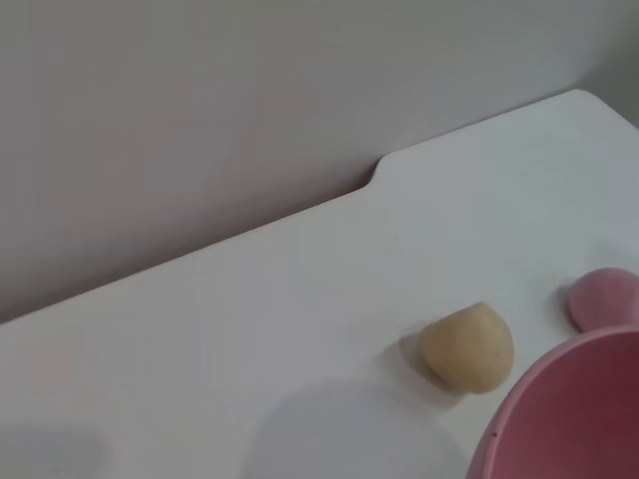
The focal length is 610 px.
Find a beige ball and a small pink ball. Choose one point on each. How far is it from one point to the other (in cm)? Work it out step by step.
Beige ball: pixel (467, 347), depth ≈ 36.5 cm
Small pink ball: pixel (603, 296), depth ≈ 45.6 cm
Offset in the image plane ≈ 12.5 cm
Depth offset = 45.6 − 36.5 = 9.1 cm
Distance = √(offset in the image plane² + depth offset²) = √(12.5² + 9.1²) = 15.5 cm
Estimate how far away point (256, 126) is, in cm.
38.8
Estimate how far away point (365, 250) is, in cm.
45.9
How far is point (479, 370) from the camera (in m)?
0.36
